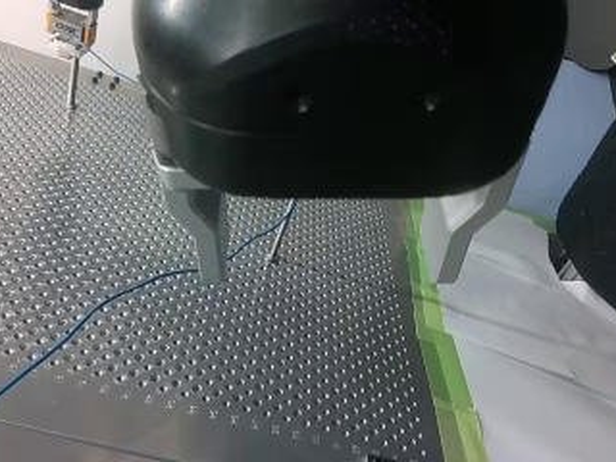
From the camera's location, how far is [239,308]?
2.150ft

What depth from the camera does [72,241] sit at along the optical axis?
0.652 meters

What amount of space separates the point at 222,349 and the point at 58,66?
0.658m

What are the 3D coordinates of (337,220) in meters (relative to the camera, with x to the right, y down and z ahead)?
(0.045, -0.016, 0.888)

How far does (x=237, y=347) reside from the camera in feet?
1.987

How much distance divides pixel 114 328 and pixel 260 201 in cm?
34.1

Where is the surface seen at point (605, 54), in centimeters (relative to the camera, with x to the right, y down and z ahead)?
(70.0, -41.5, 143.0)

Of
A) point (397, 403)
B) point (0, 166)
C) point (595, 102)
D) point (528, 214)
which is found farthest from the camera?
point (595, 102)

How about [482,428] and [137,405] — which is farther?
[482,428]

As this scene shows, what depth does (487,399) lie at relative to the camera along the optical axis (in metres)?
0.676

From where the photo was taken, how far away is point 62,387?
49.6cm

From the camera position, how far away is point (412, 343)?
27.97 inches

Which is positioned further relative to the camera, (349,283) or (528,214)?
(528,214)

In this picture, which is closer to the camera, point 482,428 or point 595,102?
point 482,428

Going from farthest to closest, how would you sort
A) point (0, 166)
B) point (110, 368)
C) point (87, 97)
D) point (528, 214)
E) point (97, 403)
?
point (528, 214) > point (87, 97) > point (0, 166) > point (110, 368) > point (97, 403)

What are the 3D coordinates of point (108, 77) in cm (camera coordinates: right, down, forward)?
(-34.8, -26.7, 101.9)

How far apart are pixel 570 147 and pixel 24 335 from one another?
1196 millimetres

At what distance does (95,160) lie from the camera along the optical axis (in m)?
0.798

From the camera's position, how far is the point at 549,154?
1317mm

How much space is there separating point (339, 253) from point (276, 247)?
4.50 inches

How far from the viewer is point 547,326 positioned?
86.7cm

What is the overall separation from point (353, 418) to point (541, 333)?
0.387 meters

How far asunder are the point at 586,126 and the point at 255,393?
1.123 m
